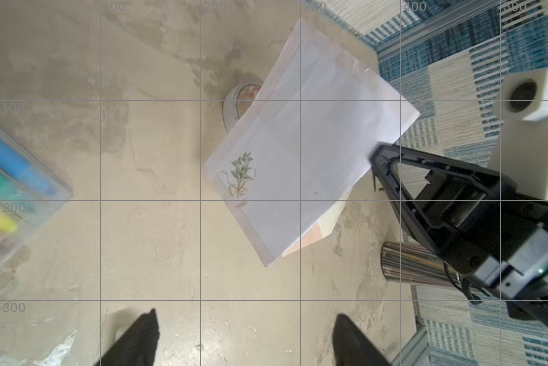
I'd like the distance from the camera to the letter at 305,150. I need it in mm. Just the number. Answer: 211
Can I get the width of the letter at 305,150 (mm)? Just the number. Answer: 110
